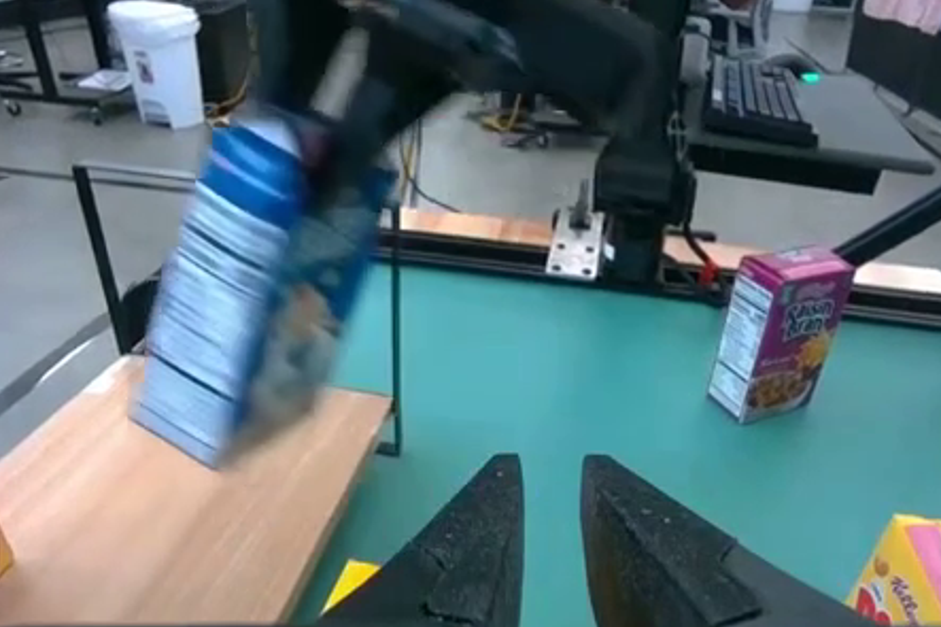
Is the pink Raisin Bran cereal box more than 3 centimeters wide, edge to edge? -> yes
So how long's the pink Raisin Bran cereal box? Answer in cm. Leave out the unit. -> 13.2
What depth does the camera see the pink Raisin Bran cereal box at? Answer in cm. Leave out the unit. -> 46.7
